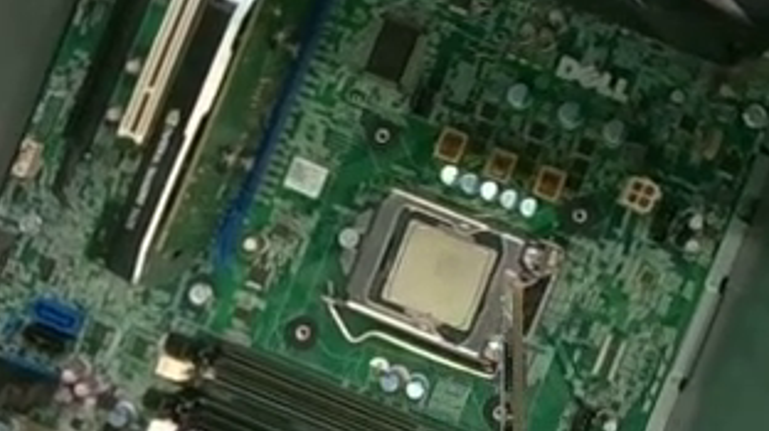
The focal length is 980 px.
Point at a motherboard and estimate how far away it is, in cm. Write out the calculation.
Location: (309, 131)
Endpoints: (55, 62), (684, 344)
Size in pixels = √((684 - 55)² + (344 - 62)²) = 689 px
Physical size ≈ 24.3 cm
Depth = focal length · physical size / size in pixels = 980 · 24.3 / 689 = 34.6 cm
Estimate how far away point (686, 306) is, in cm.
34.1
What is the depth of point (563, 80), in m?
0.34
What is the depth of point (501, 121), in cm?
34.3
